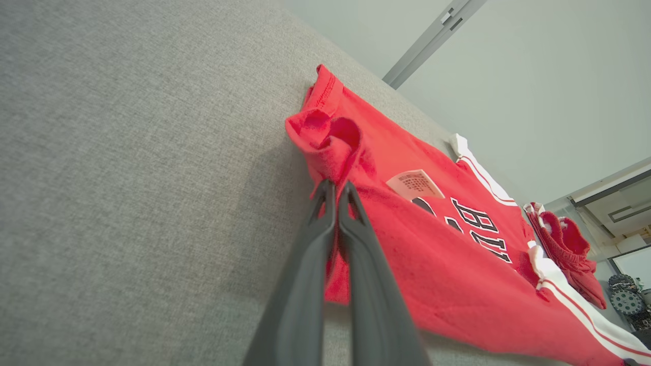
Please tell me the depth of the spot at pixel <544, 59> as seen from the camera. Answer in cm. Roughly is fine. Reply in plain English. Measured from the camera, the spot at pixel <544, 59> is 64 centimeters away.
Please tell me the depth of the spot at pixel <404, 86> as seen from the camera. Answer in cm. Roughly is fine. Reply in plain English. Measured from the camera, the spot at pixel <404, 86> is 73 centimeters away.
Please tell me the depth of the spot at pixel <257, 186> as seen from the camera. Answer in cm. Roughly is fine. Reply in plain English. Measured from the camera, the spot at pixel <257, 186> is 15 centimeters away.
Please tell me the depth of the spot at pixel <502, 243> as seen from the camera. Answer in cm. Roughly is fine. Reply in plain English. Measured from the camera, the spot at pixel <502, 243> is 29 centimeters away.
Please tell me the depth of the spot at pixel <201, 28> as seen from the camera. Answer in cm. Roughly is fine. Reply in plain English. Measured from the camera, the spot at pixel <201, 28> is 20 centimeters away.
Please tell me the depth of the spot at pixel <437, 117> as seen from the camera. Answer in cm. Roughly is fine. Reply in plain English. Measured from the camera, the spot at pixel <437, 117> is 80 centimeters away.
